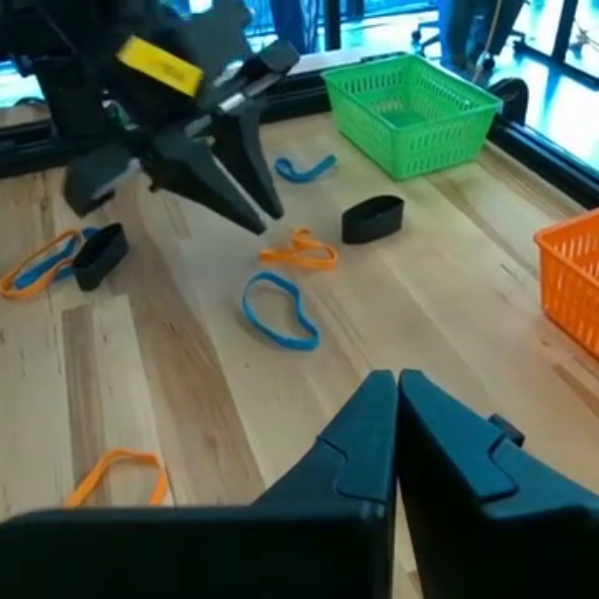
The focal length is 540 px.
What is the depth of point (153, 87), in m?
0.315
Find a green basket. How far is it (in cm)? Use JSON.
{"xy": [433, 133], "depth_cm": 45.7}
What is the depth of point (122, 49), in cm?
30.3
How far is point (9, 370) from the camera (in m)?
0.327
